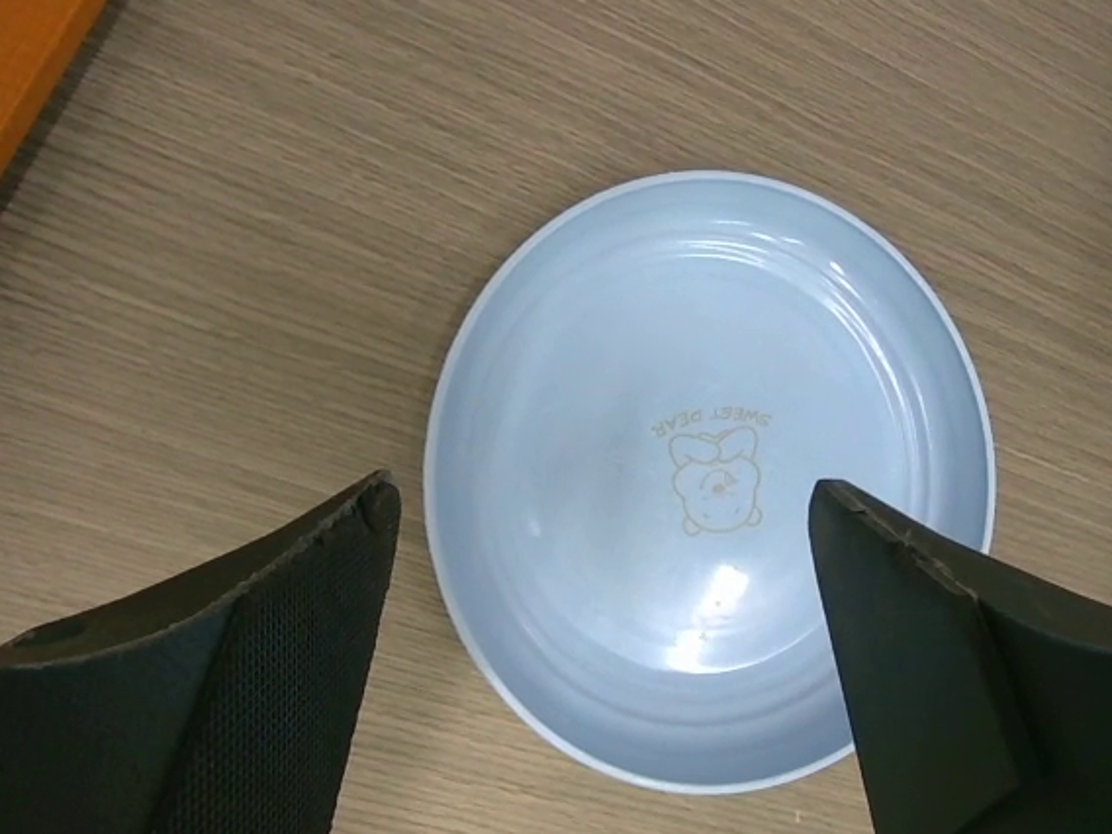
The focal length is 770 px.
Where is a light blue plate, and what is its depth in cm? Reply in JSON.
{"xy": [725, 367], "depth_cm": 27.5}
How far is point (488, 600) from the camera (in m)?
0.239
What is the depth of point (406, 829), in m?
0.237
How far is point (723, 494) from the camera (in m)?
0.272
